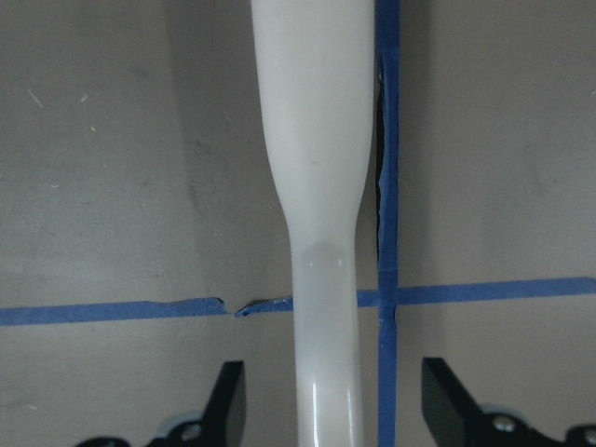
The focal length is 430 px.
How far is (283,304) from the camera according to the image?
221mm

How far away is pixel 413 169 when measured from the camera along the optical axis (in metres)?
0.200

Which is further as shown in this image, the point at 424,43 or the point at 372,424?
the point at 372,424

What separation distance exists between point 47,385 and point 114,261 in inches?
3.38

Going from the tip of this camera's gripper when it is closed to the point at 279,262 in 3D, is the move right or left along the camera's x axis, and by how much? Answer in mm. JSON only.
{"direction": "left", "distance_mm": 22}

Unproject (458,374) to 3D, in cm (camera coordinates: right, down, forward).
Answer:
(8.7, 8.1, 23.4)

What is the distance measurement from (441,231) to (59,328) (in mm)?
201

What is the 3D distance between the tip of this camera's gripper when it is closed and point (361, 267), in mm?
68

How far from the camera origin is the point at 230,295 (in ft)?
0.720

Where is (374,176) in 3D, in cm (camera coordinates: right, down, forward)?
(3.5, -2.3, 20.1)

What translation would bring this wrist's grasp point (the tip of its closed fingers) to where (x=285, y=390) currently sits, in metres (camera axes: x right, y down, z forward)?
(-0.020, 0.033, 0.076)

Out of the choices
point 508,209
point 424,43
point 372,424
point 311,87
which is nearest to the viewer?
point 311,87

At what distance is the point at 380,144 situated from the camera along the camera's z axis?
0.196 m

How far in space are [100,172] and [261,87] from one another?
0.098 meters

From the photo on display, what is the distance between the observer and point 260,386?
0.236 meters

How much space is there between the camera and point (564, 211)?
0.680 feet

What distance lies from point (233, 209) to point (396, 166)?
3.11 inches

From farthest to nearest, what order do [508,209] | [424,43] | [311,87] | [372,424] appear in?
[372,424], [508,209], [424,43], [311,87]

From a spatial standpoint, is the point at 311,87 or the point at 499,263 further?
the point at 499,263

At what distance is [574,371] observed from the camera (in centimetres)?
23.4

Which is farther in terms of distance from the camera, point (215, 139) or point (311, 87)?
point (215, 139)

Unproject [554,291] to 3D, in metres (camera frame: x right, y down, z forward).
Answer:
(0.130, 0.034, 0.220)

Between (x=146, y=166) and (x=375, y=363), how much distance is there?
15.4cm

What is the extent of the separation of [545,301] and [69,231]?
0.789 ft

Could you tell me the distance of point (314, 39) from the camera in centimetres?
13.4

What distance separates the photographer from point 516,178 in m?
0.202

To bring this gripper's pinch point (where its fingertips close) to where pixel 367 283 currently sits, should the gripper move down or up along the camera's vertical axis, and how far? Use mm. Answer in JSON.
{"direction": "up", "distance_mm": 28}
